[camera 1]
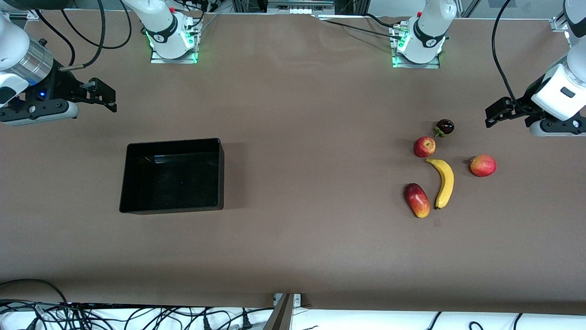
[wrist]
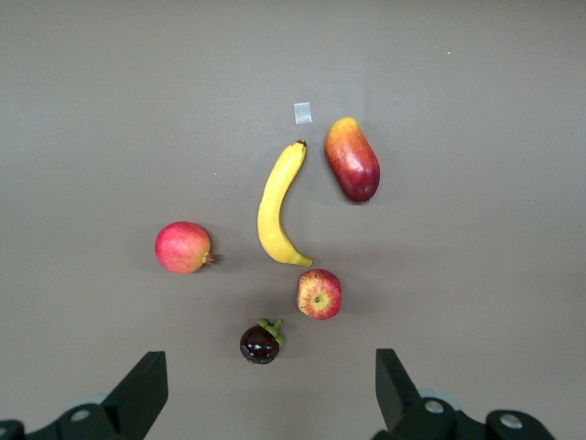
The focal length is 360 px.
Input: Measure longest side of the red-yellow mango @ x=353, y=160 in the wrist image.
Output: That's around 0.114 m.
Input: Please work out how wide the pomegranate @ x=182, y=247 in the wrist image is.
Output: Roughly 0.079 m.
